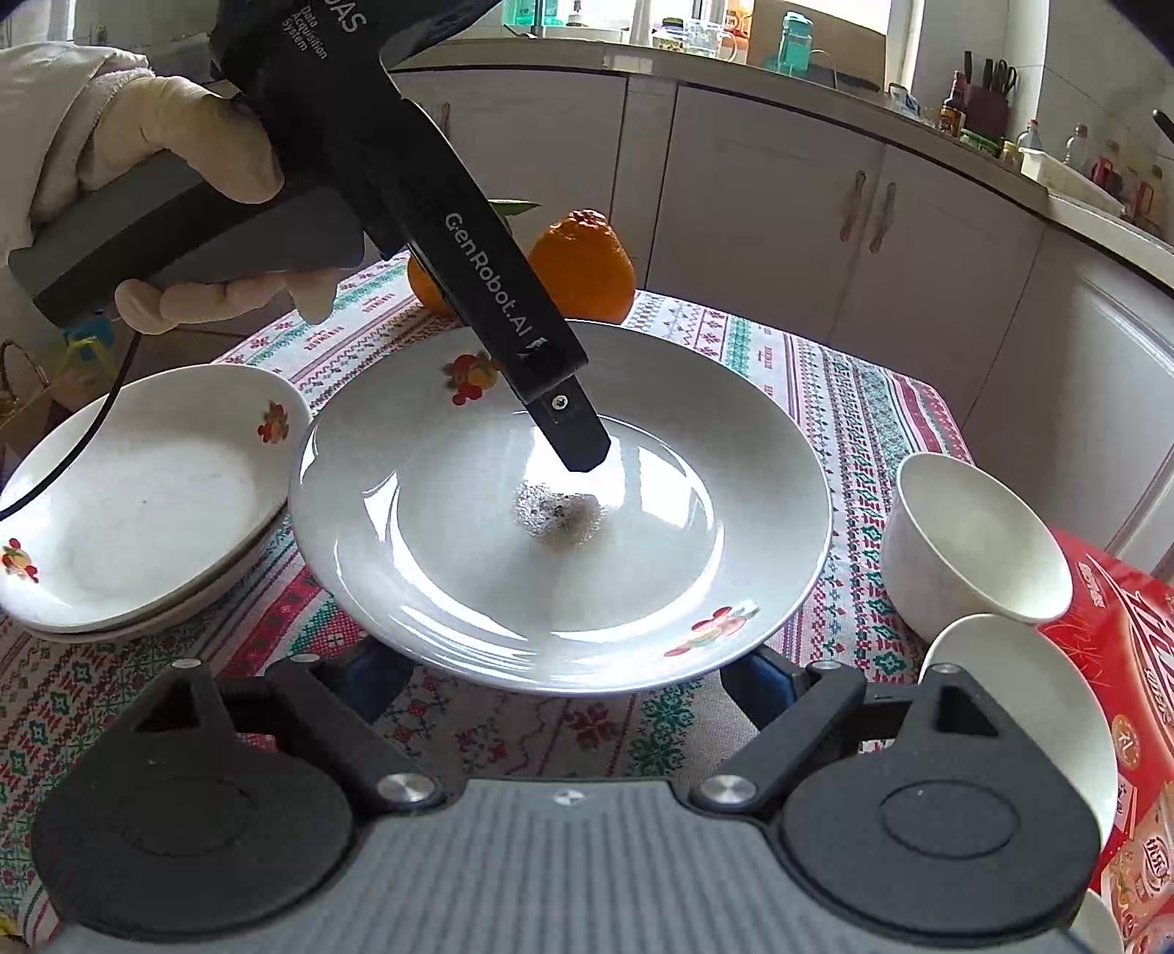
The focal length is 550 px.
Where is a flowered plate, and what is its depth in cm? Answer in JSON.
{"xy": [511, 571], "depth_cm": 16.2}
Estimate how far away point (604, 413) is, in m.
0.214
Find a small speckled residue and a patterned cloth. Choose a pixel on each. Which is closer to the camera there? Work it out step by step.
Small speckled residue: pixel (556, 518), depth ≈ 17.6 cm
Patterned cloth: pixel (862, 415), depth ≈ 36.6 cm
Compare the depths: 17.6 < 36.6
Answer: small speckled residue
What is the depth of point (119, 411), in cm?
22.6
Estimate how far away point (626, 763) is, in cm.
16.7
